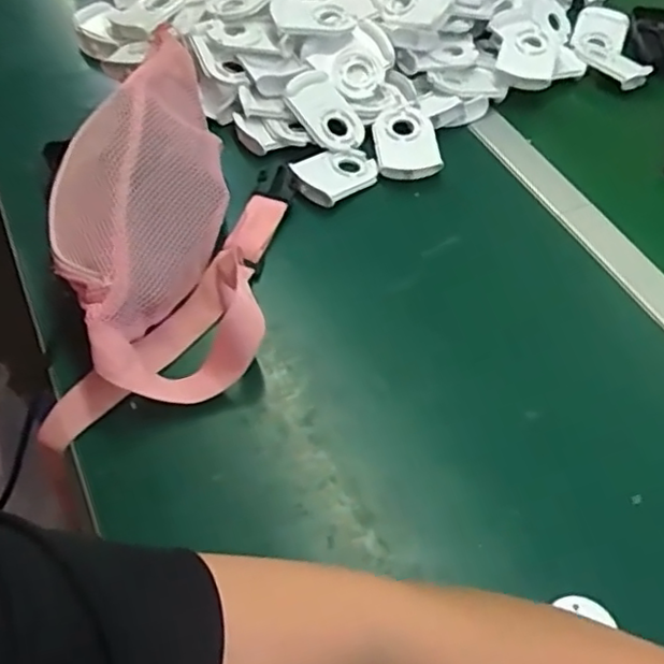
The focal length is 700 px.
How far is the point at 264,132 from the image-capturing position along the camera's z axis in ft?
2.157

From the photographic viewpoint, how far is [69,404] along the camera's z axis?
0.468 metres

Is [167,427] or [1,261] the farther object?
[1,261]

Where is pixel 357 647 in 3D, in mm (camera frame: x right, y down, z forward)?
(10, 119, 263)

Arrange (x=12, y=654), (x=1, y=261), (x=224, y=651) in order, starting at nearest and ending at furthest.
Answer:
(x=12, y=654), (x=224, y=651), (x=1, y=261)

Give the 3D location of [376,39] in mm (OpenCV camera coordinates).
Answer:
(45, -292, 697)

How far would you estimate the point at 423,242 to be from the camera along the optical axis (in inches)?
23.53

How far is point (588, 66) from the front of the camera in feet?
2.496

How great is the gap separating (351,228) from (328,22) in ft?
0.752

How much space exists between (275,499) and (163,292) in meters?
0.169

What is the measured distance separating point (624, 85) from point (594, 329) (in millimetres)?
332

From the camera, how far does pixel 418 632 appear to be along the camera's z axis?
10.68 inches

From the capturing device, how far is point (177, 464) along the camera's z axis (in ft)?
1.487

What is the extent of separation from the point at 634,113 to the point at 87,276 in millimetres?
605

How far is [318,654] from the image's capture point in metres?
0.260

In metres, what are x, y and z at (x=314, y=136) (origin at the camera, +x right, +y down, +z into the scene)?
(-0.017, -0.182, 0.652)

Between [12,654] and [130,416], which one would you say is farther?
[130,416]

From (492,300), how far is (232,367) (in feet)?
0.736

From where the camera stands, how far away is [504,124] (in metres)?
0.717

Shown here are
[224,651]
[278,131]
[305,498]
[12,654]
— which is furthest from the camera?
[278,131]

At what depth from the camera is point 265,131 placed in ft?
2.156

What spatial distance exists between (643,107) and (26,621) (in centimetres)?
76.8
